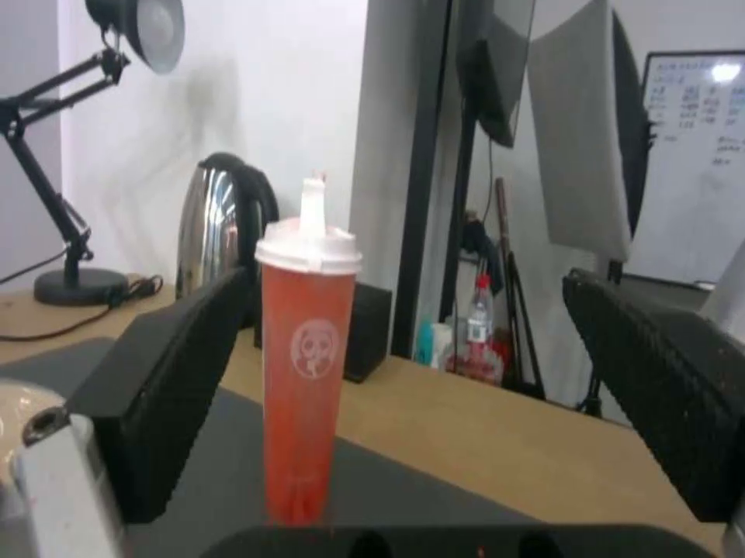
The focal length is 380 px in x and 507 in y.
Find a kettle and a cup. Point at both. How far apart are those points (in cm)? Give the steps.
Kettle: at (231, 202), depth: about 65.8 cm
Cup: at (311, 260), depth: about 27.4 cm
Gap across the image: about 22.2 cm
Depth gap = 65.8 - 27.4 = 38.4 cm
Straight-line distance = sqrt(gap across the image^2 + depth gap^2) = sqrt(22.2^2 + 38.4^2) = 44.4 cm
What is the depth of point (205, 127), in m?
0.818
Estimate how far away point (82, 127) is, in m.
0.954
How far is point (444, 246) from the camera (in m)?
1.392
